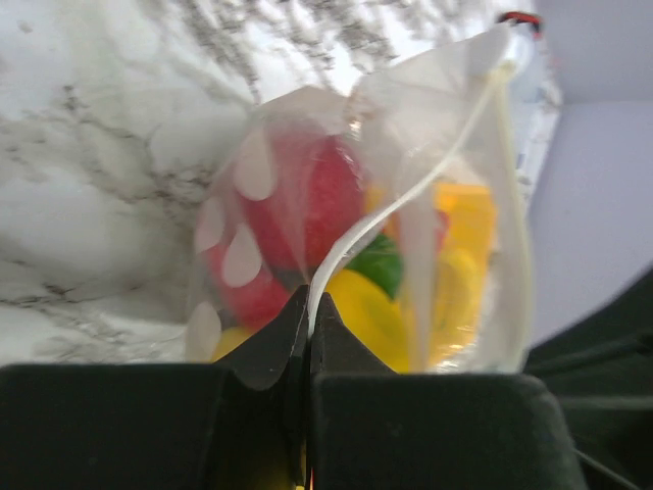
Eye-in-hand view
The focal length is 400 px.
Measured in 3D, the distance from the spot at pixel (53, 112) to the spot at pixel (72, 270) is 96 mm.
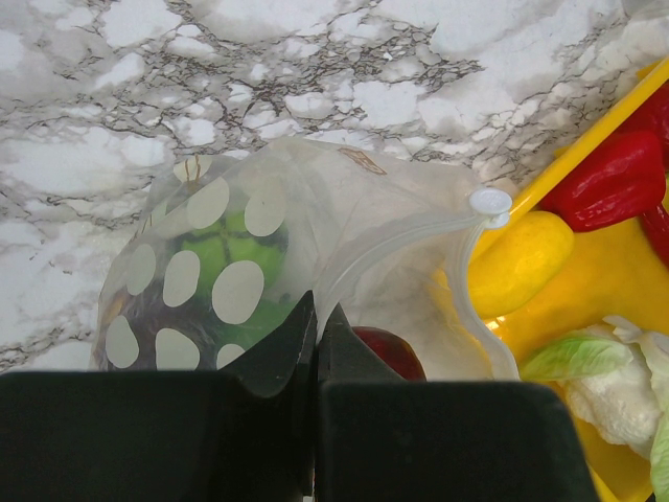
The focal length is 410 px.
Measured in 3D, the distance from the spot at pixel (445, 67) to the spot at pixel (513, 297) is 210 mm.
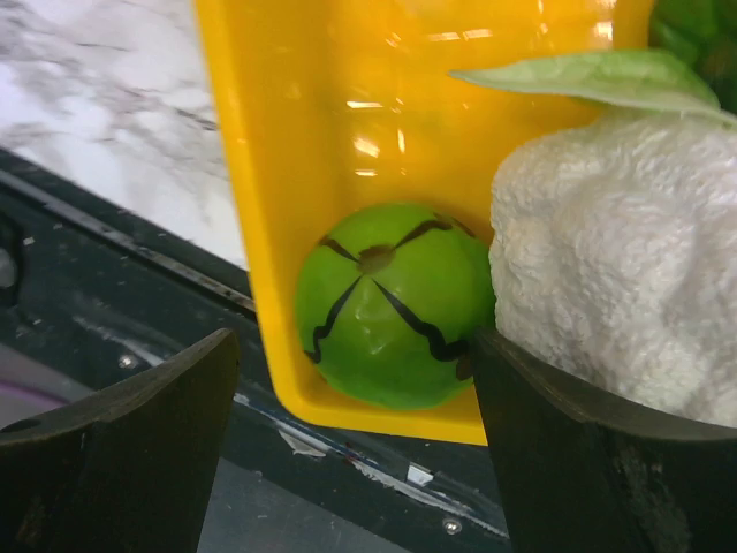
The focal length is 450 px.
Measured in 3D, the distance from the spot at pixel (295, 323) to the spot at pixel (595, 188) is 113 mm.
